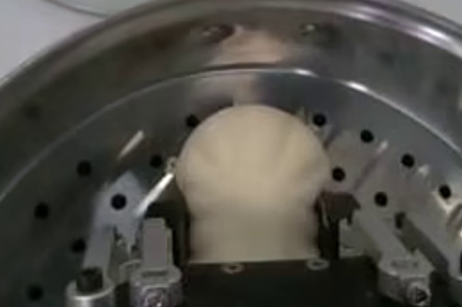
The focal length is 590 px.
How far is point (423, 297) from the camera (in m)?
0.148
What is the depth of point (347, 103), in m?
0.280
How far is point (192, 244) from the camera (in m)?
0.219
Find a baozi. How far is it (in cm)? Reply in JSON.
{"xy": [251, 181], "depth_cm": 22.3}
